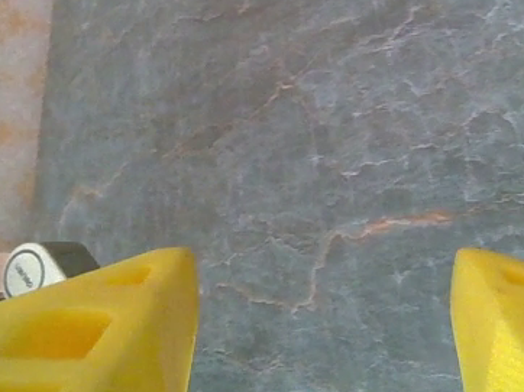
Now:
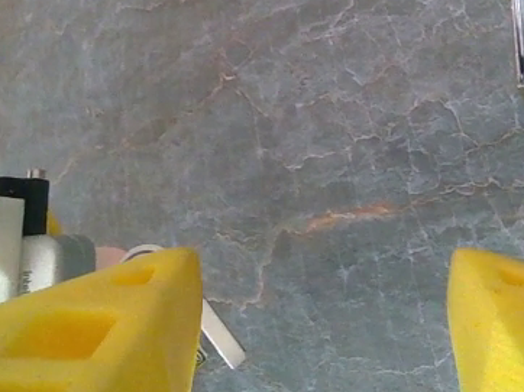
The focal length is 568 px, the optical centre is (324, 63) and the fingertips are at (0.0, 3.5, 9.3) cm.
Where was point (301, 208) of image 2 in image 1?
[355, 214]
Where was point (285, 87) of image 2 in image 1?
[343, 96]
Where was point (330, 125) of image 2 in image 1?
[387, 133]
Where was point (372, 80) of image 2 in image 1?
[430, 91]
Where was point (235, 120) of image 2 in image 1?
[290, 128]
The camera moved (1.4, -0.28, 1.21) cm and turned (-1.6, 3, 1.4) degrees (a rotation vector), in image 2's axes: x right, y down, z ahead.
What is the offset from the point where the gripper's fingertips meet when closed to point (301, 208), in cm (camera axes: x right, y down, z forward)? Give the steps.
Same point in image 1: (355, 214)
Lens distortion: small
Corrected for the turn = (355, 214) rotated by (1.6, -3, -1.4) degrees = (329, 196)
Shift in x = 329 - 301 = 28 px
Pixels from centre = 329 - 324 = 5 px
Depth = (focal length * move right - pixels from centre * move ahead) / shift = (568 * 1.4 - 5 * 1.21) / 28 = (795.2 - 6.05) / 28 = 789.15 / 28 = 28.2 cm
Right of the camera = (x - centre x) * depth / focal length = (301 - 324) * 28.2 / 568 = -1.1 cm
Down from the camera = (y - centre y) * depth / focal length = (208 - 63) * 28.2 / 568 = 7.2 cm
Offset = (right, down, depth) - fingertips = (-1.1, 7.2, 28.2) - (0.0, 3.5, 9.3) = (-1.1, 3.7, 18.9) cm
Would closing now pinch that exact spot? no
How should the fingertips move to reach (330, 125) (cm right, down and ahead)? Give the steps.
Same point in image 1: (387, 133)
Lens distortion: small
Corrected for the turn = (387, 133) rotated by (1.6, -3, -1.4) degrees = (358, 115)
Shift in x = 358 - 330 = 28 px
Pixels from centre = 358 - 324 = 34 px
Depth = (focal length * move right - pixels from centre * move ahead) / shift = (568 * 1.4 - 34 * 1.21) / 28 = (795.2 - 41.14) / 28 = 754.06 / 28 = 26.9 cm
Right of the camera = (x - centre x) * depth / focal length = (330 - 324) * 26.9 / 568 = 0.3 cm
Down from the camera = (y - centre y) * depth / focal length = (125 - 63) * 26.9 / 568 = 2.9 cm
Offset = (right, down, depth) - fingertips = (0.3, 2.9, 26.9) - (0.0, 3.5, 9.3) = (0.3, -0.6, 17.6) cm
Would closing now pinch that exact spot? no
